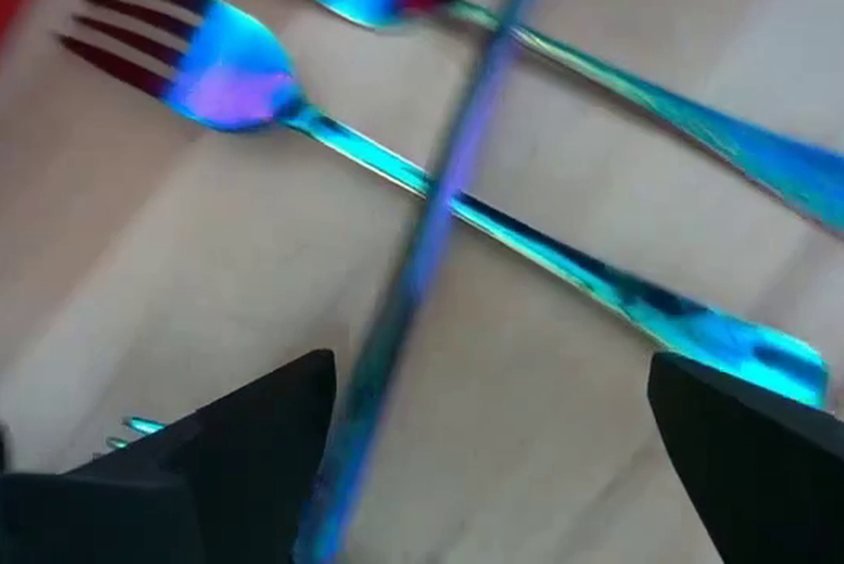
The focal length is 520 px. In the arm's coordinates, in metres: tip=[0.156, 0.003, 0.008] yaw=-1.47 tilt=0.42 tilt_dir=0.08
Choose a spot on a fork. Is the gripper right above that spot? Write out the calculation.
Fork: at (235, 87)
Where the gripper would land: (472, 364)
Error right in the picture ~ -0.055 m
Error up in the picture ~ 0.065 m
Picture right, in the arm's axes = (cos(yaw), sin(yaw)) = (cos(-1.47), sin(-1.47)) = (0.101, -0.995)
Picture up, in the arm's axes = (-sin(yaw), cos(yaw)) = (0.995, 0.101)
Move = error right * picture right + error up * picture up = -0.055 * (0.101, -0.995) + 0.065 * (0.995, 0.101) = (0.059, 0.061) m
Target = tip + move = (0.156, 0.003) + (0.059, 0.061) = (0.215, 0.064) m
Distance to move = sqrt(0.059**2 + 0.061**2) = 0.085 m
Lined up (within 0.02 m)? 0.085 >= 0.02, so no
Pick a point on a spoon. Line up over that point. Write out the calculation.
Spoon: at (666, 107)
Where the gripper would land: (472, 364)
Error right in the picture ~ 0.046 m
Error up in the picture ~ 0.062 m
Picture right, in the arm's axes = (cos(yaw), sin(yaw)) = (cos(-1.47), sin(-1.47)) = (0.101, -0.995)
Picture up, in the arm's axes = (-sin(yaw), cos(yaw)) = (0.995, 0.101)
Move = error right * picture right + error up * picture up = 0.046 * (0.101, -0.995) + 0.062 * (0.995, 0.101) = (0.066, -0.040) m
Target = tip + move = (0.156, 0.003) + (0.066, -0.040) = (0.222, -0.037) m
Distance to move = sqrt(0.066**2 + (-0.040)**2) = 0.077 m
Lined up already (within 0.02 m)? 0.077 >= 0.02, so no
